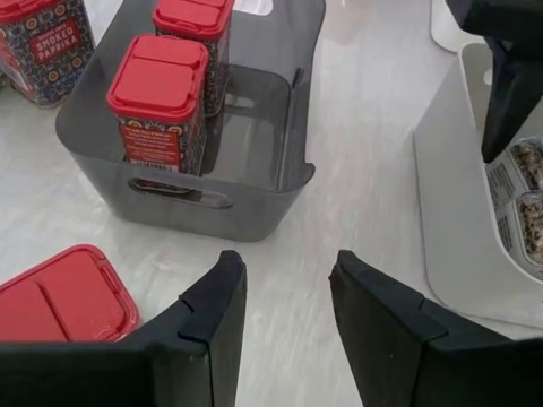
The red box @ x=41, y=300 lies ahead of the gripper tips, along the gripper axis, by 0.033 meters.
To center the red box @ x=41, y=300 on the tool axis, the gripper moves 0.099 meters left and 0.034 meters down.
